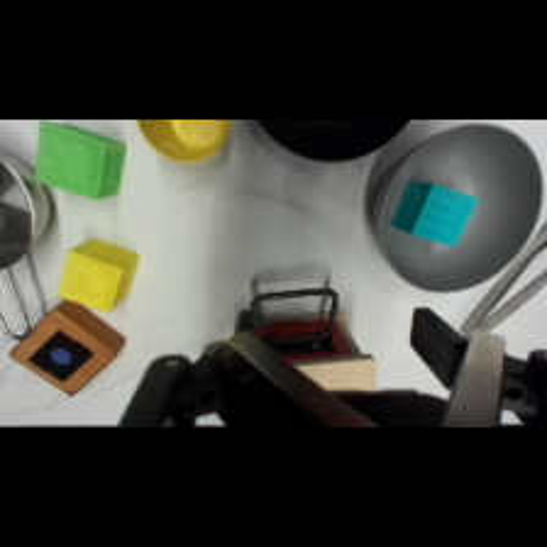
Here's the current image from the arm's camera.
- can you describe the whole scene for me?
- a gripper reaches in from the bottom over a white surface with colourful blocks and kitchenware spread around. green, yellow and orange-brown blocks sit on the left near a shiny metal pot or strainer, and a grey bowl on the right holds a teal block. a yellow cup or bowl and a black round dish are cut off at the top, and a small wooden box with a black wire handle is near the gripper.
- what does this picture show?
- a top-down view from a gripper of toy-like blocks, bowls and other kitchen items on a white surface.
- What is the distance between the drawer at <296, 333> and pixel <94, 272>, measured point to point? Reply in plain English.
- About 24.6 cm, straight-line.
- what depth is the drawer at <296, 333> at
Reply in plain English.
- 38.7 cm, roughly.
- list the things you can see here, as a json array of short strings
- ["green block", "yellow block", "orange-brown block with a black square and blue dot", "yellow cup or bowl", "black round dish or pan", "grey bowl", "teal block", "metal pot or strainer with a wire handle", "wooden box with a black wire handle", "silver metal utensil", "robot gripper"]
